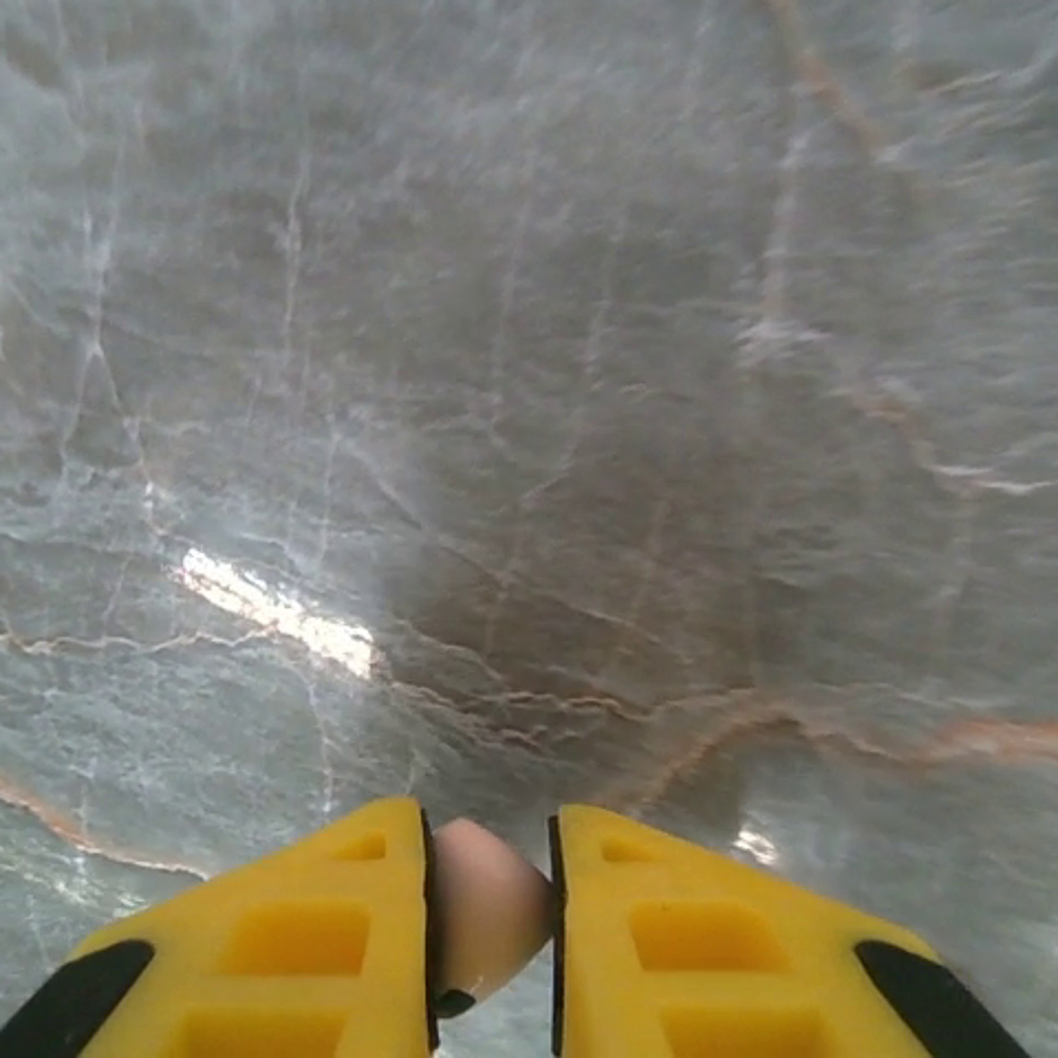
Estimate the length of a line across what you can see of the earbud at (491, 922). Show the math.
Actual span ≈ 1.7 cm
Edges: (491, 834), (491, 992)
Span in pixels = 992 − 834 = 158 px
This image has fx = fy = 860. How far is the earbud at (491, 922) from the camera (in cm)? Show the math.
Depth = focal length × actual span / span in pixels = 860 × 1.7 / 158 = 9.3 cm
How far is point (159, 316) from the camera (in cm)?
9.5
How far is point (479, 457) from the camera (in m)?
0.094
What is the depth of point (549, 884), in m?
0.095
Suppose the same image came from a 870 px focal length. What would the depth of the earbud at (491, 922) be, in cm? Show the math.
Depth = focal length × actual span / span in pixels = 870 × 1.7 / 158 = 9.4 cm
